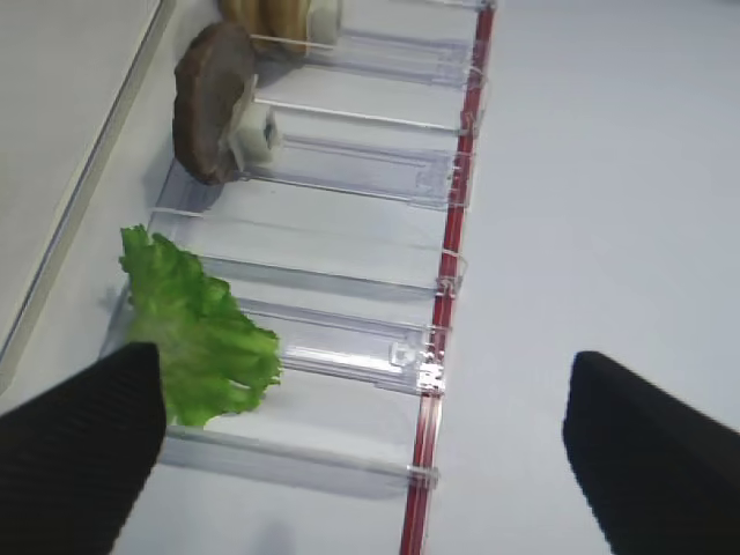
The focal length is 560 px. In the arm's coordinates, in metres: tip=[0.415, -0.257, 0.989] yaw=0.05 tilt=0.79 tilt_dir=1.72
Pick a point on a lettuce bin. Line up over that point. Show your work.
Lettuce bin: at (348, 348)
Where the gripper would land: (401, 452)
Error right in the image ≈ -0.029 m
Error up in the image ≈ 0.056 m
Image right, in the arm's axes = (cos(yaw), sin(yaw)) = (cos(0.05), sin(0.05)) = (0.999, 0.050)
Image up, in the arm's axes = (-sin(yaw), cos(yaw)) = (-0.050, 0.999)
Move = error right × image right + error up × image up = -0.029 × (0.999, 0.050) + 0.056 × (-0.050, 0.999) = (-0.032, 0.054) m
Goal = tip + move = (0.415, -0.257) + (-0.032, 0.054) = (0.383, -0.203) m
Length of the move = √((-0.032)² + 0.054²) = 0.063 m
Lined up before moving (within 0.02 m)? 0.063 ≥ 0.02, so no
